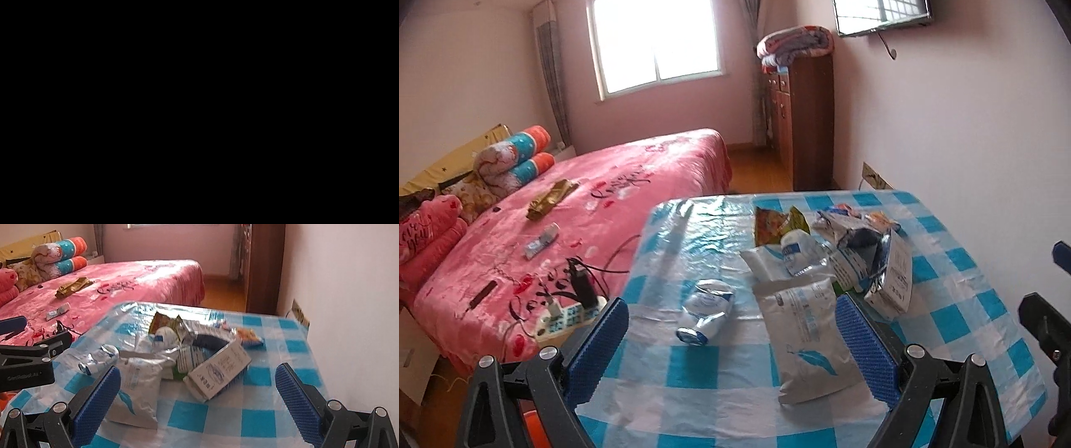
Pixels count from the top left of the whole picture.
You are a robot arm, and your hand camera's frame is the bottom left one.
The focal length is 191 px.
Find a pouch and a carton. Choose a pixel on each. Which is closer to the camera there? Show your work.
Pouch: at (135, 393), depth ~ 27.5 cm
Carton: at (219, 371), depth ~ 31.7 cm
Compare the depths: 27.5 < 31.7
Closer: pouch
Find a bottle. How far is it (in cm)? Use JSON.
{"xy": [99, 358], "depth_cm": 35.5}
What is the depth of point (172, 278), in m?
1.316
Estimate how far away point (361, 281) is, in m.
0.467
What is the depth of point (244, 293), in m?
2.354
